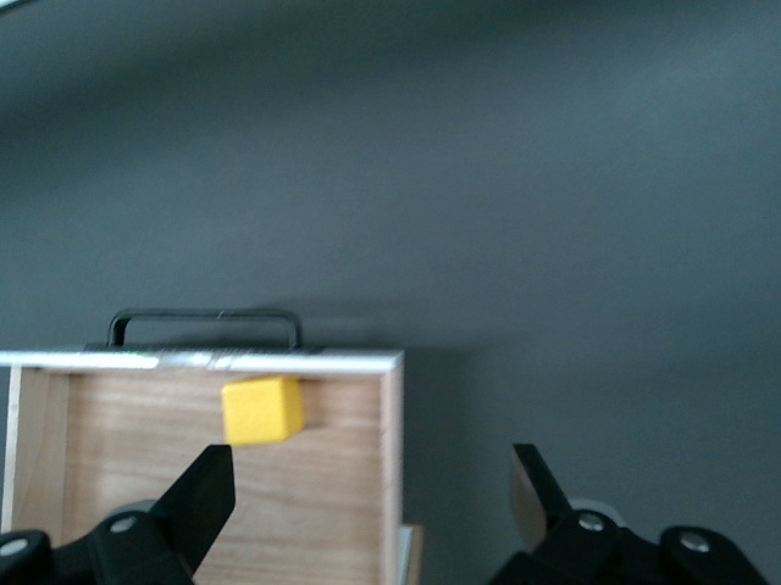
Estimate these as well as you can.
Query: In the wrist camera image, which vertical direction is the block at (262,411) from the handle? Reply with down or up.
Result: Down.
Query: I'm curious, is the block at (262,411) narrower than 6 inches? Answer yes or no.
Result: Yes.
